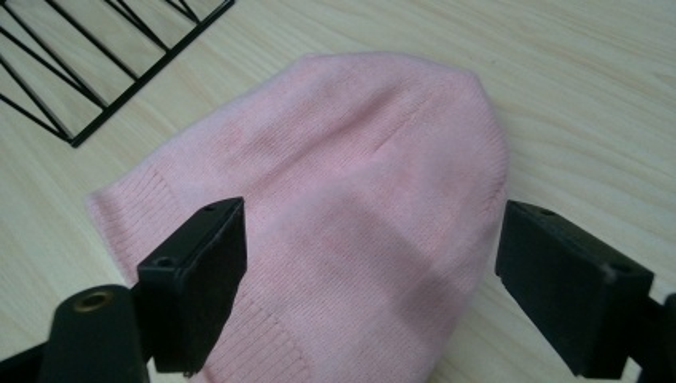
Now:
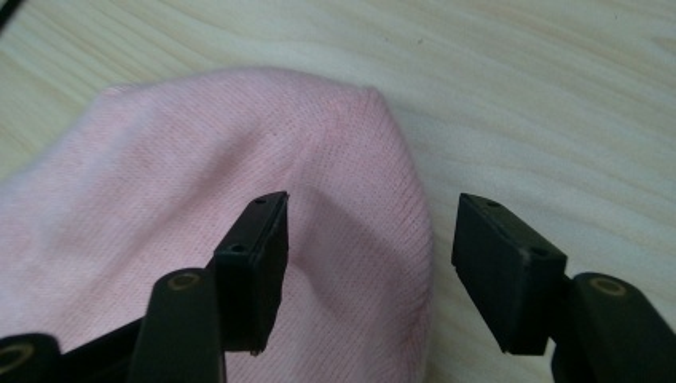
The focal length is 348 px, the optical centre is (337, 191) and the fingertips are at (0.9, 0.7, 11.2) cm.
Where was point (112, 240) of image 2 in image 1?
[292, 143]
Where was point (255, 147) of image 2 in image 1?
[395, 97]
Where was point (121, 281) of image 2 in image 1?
[283, 178]
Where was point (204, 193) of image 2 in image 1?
[357, 123]
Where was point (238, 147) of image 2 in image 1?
[385, 95]
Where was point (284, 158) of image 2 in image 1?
[413, 105]
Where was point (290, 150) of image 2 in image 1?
[418, 100]
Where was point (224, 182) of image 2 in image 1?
[370, 117]
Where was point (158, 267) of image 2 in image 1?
[309, 172]
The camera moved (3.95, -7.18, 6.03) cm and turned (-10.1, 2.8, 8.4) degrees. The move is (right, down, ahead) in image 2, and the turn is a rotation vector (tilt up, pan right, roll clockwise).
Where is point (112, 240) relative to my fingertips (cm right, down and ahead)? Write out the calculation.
Match in image 1: (292, 143)
Lens distortion: small
Corrected for the turn = (292, 143) rotated by (10.1, -2.8, -8.4) degrees = (261, 87)
Disparity in y = 87 - 240 = -153 px
Pixels from centre = 87 - 191 = -104 px
Depth = (focal length * move down - pixels from centre * move ahead) / disparity = (348 * (-7.18) - (-104) * 6.03) / (-153) = (-2498.64 - (-627.12)) / (-153) = -1871.52 / (-153) = 12.2 cm
Right of the camera = (x - centre x) * depth / focal length = (112 - 337) * 12.2 / 348 = -7.9 cm
Down from the camera = (y - centre y) * depth / focal length = (240 - 191) * 12.2 / 348 = 1.7 cm
Offset = (right, down, depth) - fingertips = (-7.9, 1.7, 12.2) - (0.9, 0.7, 11.2) = (-8.8, 1.0, 1.0) cm
Would closing now pinch that exact spot? no
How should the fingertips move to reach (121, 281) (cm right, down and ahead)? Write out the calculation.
Match in image 1: (283, 178)
Lens distortion: small
Corrected for the turn = (283, 178) rotated by (10.1, -2.8, -8.4) degrees = (258, 125)
Disparity in y = 125 - 281 = -156 px
Pixels from centre = 125 - 191 = -66 px
Depth = (focal length * move down - pixels from centre * move ahead) / disparity = (348 * (-7.18) - (-66) * 6.03) / (-156) = (-2498.64 - (-397.98)) / (-156) = -2100.66 / (-156) = 13.5 cm
Right of the camera = (x - centre x) * depth / focal length = (121 - 337) * 13.5 / 348 = -8.4 cm
Down from the camera = (y - centre y) * depth / focal length = (281 - 191) * 13.5 / 348 = 3.5 cm
Offset = (right, down, depth) - fingertips = (-8.4, 3.5, 13.5) - (0.9, 0.7, 11.2) = (-9.3, 2.8, 2.3) cm
Would closing now pinch that exact spot? no
